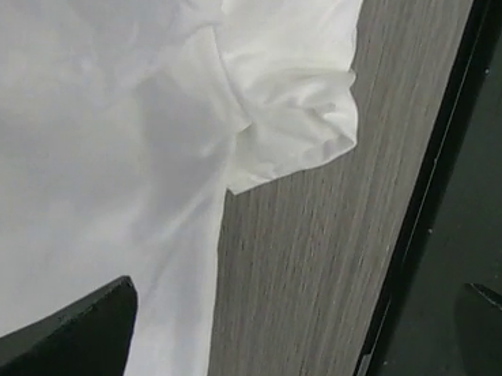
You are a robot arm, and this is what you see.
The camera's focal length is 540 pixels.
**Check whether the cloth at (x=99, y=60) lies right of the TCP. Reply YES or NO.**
NO.

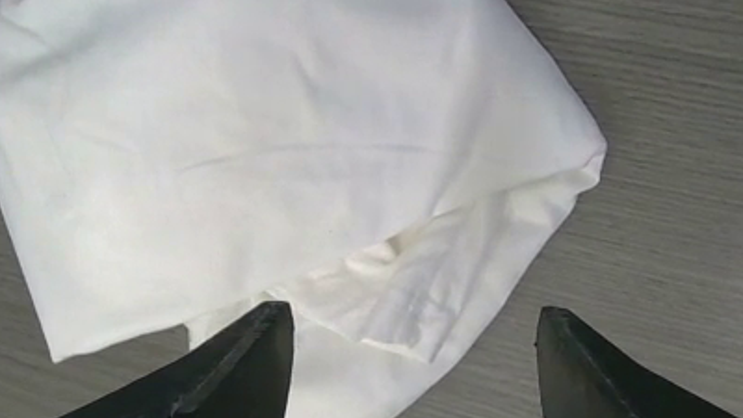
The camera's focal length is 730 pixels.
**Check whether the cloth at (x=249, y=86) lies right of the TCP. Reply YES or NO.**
NO.

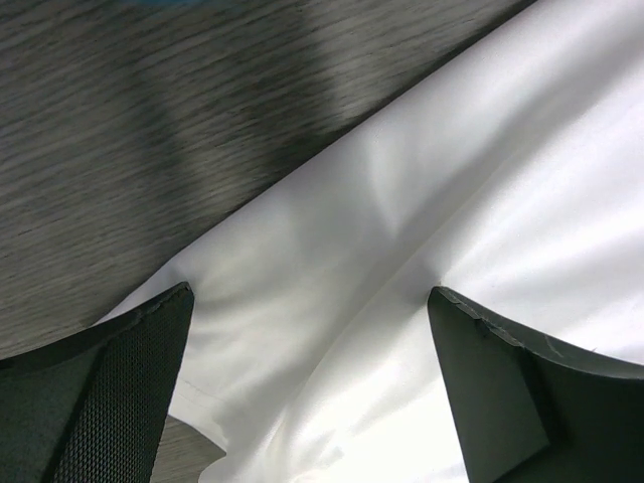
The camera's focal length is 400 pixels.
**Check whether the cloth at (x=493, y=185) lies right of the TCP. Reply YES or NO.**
YES.

